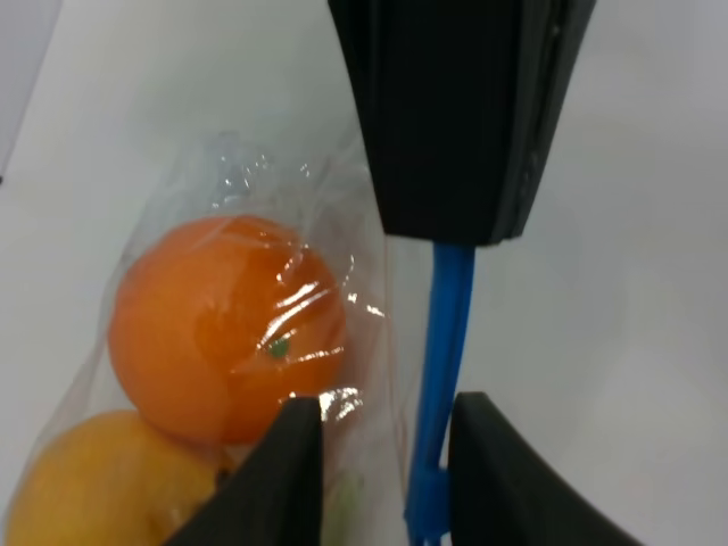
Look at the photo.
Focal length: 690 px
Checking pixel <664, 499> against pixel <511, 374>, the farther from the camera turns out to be pixel <511, 374>.
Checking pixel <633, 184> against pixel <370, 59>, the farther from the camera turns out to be pixel <633, 184>.
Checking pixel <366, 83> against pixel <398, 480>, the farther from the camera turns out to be pixel <398, 480>.
